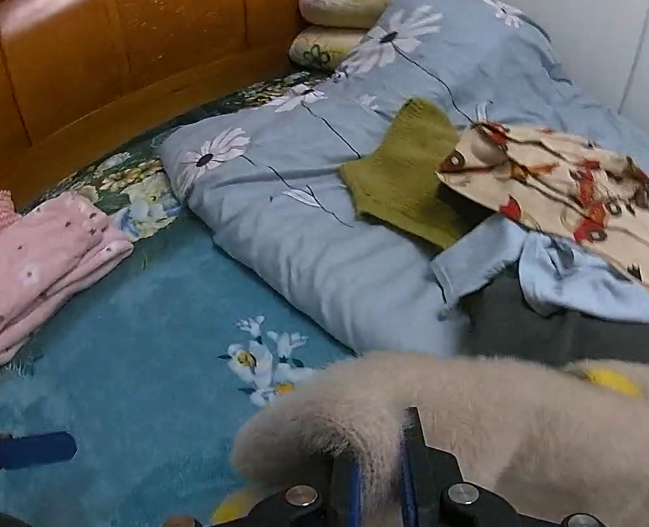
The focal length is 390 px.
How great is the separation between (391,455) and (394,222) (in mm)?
434

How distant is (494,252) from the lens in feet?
1.23

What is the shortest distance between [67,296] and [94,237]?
0.324 feet

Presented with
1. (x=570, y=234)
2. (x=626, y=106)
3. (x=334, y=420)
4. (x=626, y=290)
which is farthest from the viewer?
(x=626, y=106)

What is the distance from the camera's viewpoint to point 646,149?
78.4 cm

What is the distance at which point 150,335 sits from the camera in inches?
18.38

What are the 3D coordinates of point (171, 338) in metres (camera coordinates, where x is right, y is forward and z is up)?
(-0.194, 0.464, -0.088)

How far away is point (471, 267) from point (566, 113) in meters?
0.82

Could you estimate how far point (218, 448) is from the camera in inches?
14.04

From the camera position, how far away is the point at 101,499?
12.23 inches

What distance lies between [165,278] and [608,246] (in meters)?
0.55

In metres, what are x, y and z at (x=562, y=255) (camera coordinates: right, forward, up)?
(0.223, 0.326, 0.014)

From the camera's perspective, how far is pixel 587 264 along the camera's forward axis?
307mm

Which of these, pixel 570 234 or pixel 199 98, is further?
pixel 199 98

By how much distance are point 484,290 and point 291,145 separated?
415mm

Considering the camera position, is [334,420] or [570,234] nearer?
[334,420]

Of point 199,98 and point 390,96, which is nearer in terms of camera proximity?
point 390,96

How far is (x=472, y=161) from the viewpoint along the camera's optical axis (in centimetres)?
43.9

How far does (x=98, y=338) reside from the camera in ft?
1.53

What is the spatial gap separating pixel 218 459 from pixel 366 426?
31.6 centimetres

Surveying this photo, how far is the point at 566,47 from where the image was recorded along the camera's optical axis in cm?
113.8

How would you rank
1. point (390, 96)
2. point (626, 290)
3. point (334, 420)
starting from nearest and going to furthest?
point (334, 420) → point (626, 290) → point (390, 96)

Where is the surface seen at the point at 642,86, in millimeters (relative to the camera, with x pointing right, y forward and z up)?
(1114, 991, 718)
